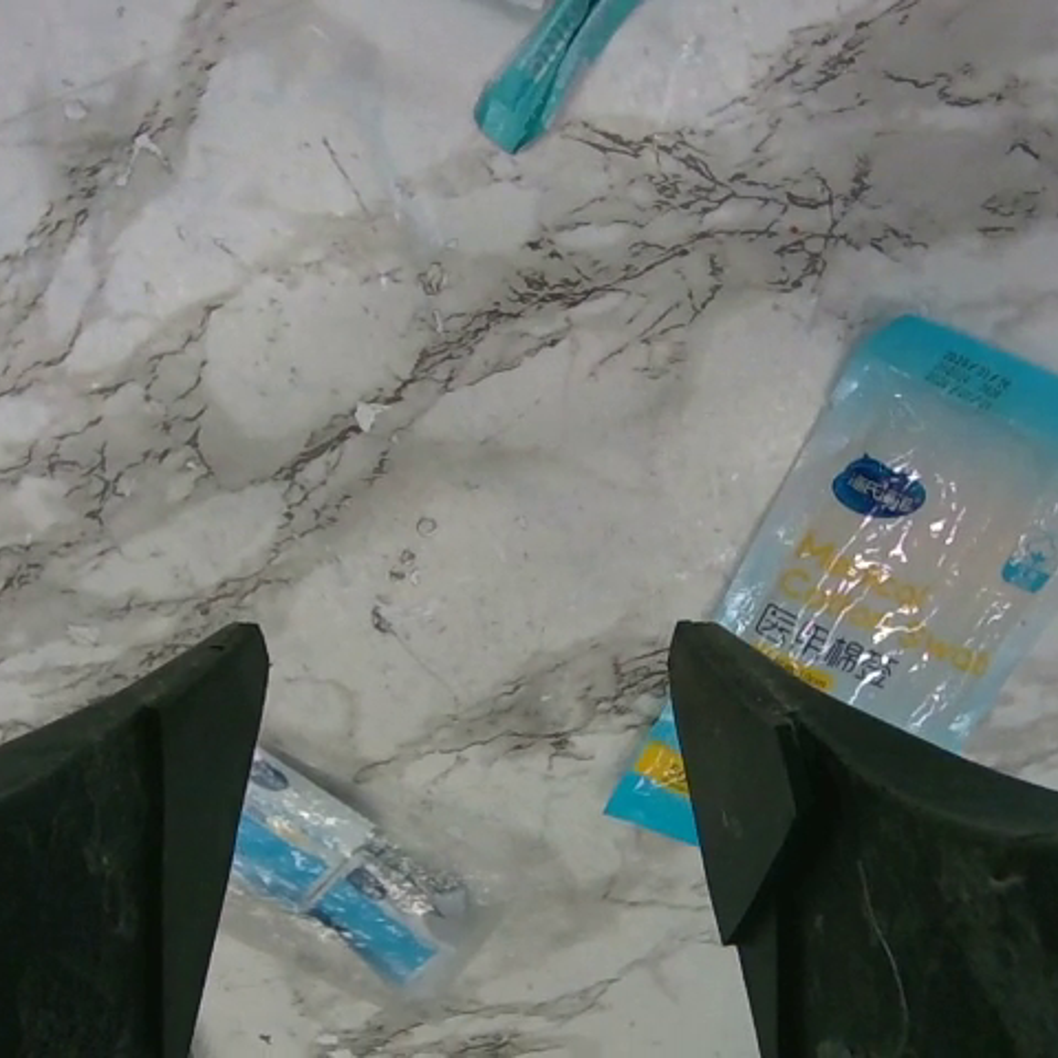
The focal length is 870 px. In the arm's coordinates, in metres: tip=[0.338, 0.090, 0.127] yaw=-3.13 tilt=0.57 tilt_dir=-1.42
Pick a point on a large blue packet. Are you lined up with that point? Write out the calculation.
Large blue packet: pixel (944, 552)
Spot straight below the gripper: (509, 476)
Gap right in the image ≈ 0.127 m
Gap up in the image ≈ -0.018 m
Image right, in the arm's axes = (cos(yaw), sin(yaw)) = (cos(-3.13), sin(-3.13)) = (-1.000, -0.012)
Image up, in the arm's axes = (-sin(yaw), cos(yaw)) = (0.012, -1.000)
Move = gap right × image right + gap up × image up = 0.127 × (-1.000, -0.012) + (-0.018) × (0.012, -1.000) = (-0.127, 0.016) m
Target = tip + move = (0.338, 0.090) + (-0.127, 0.016) = (0.211, 0.106) m
Length of the move = √((-0.127)² + 0.016²) = 0.128 m
Lined up (within 0.02 m)? 0.128 ≥ 0.02, so no
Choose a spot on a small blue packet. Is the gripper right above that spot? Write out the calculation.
Small blue packet: pixel (338, 871)
Spot straight below the gripper: (509, 476)
Gap right in the image ≈ -0.059 m
Gap up in the image ≈ -0.138 m
Image right, in the arm's axes = (cos(yaw), sin(yaw)) = (cos(-3.13), sin(-3.13)) = (-1.000, -0.012)
Image up, in the arm's axes = (-sin(yaw), cos(yaw)) = (0.012, -1.000)
Move = gap right × image right + gap up × image up = -0.059 × (-1.000, -0.012) + (-0.138) × (0.012, -1.000) = (0.057, 0.139) m
Target = tip + move = (0.338, 0.090) + (0.057, 0.139) = (0.395, 0.229) m
Length of the move = √(0.057² + 0.139²) = 0.150 m
Lined up (within 0.02 m)? 0.150 ≥ 0.02, so no
